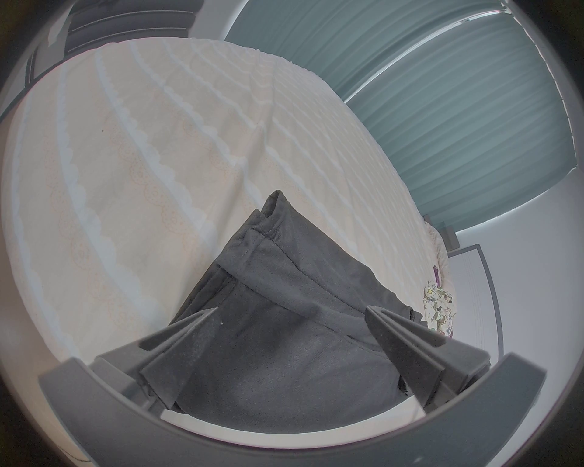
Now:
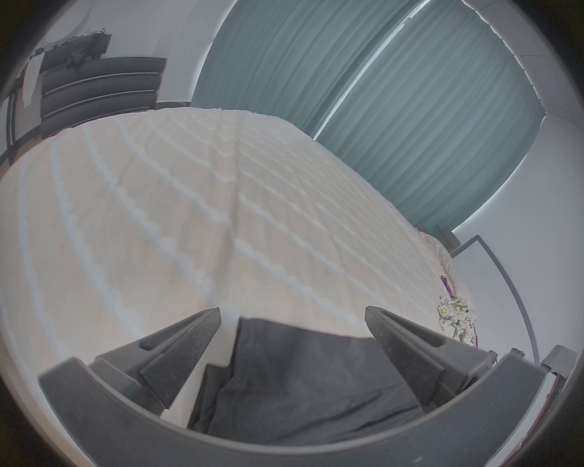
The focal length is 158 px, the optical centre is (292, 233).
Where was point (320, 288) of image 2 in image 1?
[330, 209]
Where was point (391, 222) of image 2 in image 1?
[400, 197]
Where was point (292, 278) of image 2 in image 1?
[309, 191]
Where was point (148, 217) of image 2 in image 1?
[193, 110]
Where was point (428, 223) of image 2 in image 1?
[434, 218]
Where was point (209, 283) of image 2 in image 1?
[240, 166]
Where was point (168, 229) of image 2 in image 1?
[210, 121]
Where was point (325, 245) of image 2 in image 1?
[340, 182]
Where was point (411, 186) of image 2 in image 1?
[428, 175]
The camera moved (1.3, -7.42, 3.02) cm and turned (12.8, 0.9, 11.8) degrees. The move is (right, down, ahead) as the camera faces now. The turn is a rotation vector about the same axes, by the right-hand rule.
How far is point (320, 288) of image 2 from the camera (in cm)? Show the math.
Same point in image 1: (330, 209)
Lens distortion: small
Without the rotation = (330, 209) rotated by (-12.8, -0.9, -11.8) degrees = (325, 237)
Shift in y = 237 − 288 = -51 px
Pixels from centre = 237 − 233 = 4 px
Depth = (focal length × move down − pixels from centre × move ahead) / shift = (158 × (-7.42) − 4 × 3.02) / (-51) = (-1172.36 − 12.08) / (-51) = -1184.44 / (-51) = 23.2 cm
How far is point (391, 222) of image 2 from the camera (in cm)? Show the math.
Same point in image 1: (400, 197)
Lens distortion: too large to triangulate
Estimated depth ≈ 71.8 cm
